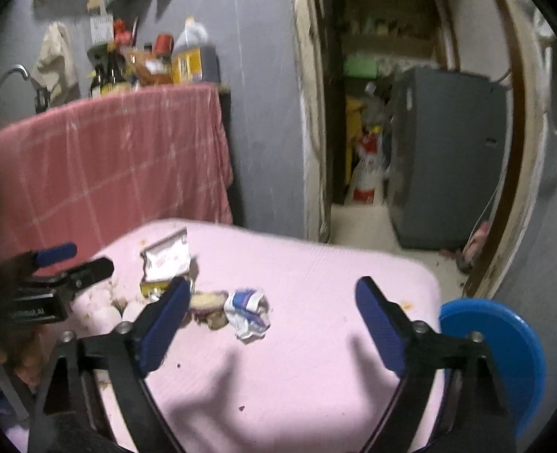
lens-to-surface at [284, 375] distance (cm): 13.7
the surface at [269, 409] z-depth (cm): 11.3
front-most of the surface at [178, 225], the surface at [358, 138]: surface at [178, 225]
